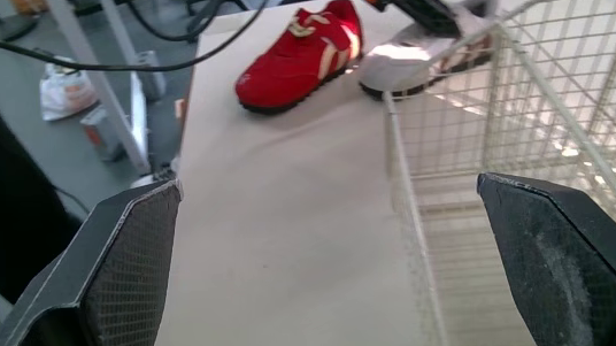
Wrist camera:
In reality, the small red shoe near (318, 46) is 7cm wide.
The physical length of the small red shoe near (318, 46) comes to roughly 15cm.
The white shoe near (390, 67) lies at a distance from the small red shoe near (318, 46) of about 8cm.
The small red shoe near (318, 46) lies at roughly 44cm from the camera.
